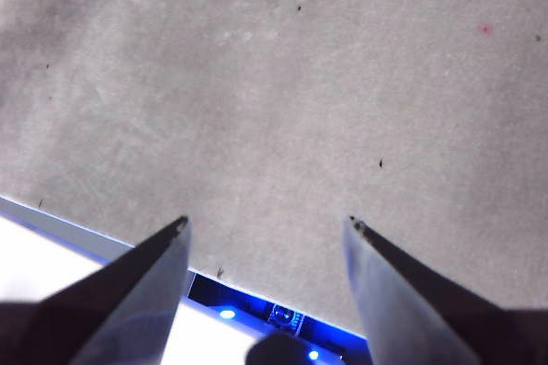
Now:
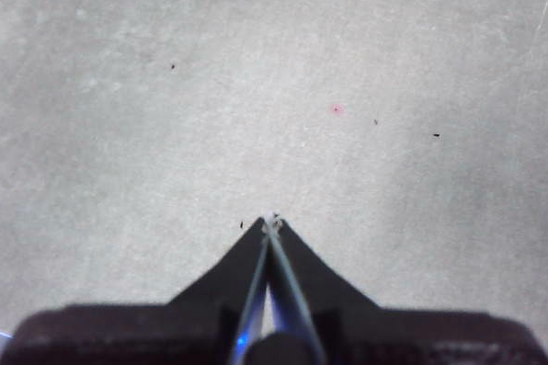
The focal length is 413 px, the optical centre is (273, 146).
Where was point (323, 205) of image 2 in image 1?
[474, 138]
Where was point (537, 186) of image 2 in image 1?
out of view
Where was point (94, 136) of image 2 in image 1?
[232, 86]
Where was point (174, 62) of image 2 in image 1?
[300, 4]
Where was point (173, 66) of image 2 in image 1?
[299, 8]
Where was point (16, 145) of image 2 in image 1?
[169, 101]
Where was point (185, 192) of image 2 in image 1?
[320, 133]
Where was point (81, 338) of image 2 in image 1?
on the gripper
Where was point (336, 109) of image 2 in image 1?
[485, 29]
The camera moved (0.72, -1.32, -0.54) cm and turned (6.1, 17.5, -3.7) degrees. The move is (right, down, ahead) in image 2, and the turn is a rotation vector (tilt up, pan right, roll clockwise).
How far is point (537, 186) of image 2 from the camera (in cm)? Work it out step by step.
In image 1: out of view, so can't triangulate
Depth ≈ 34.5 cm
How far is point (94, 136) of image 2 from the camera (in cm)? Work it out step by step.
In image 1: (232, 86)
Lens distortion: small
Without the rotation = (232, 86) rotated by (-6.1, -17.5, 3.7) degrees = (100, 121)
Disparity in y = 121 - 136 = -15 px
Pixels from centre = 121 - 146 = -25 px
Depth = (focal length × move down - pixels from centre × move ahead) / disparity = (413 × (-1.32) - (-25) × (-0.54)) / (-15) = (-545.16 - 13.5) / (-15) = -558.66 / (-15) = 37.2 cm
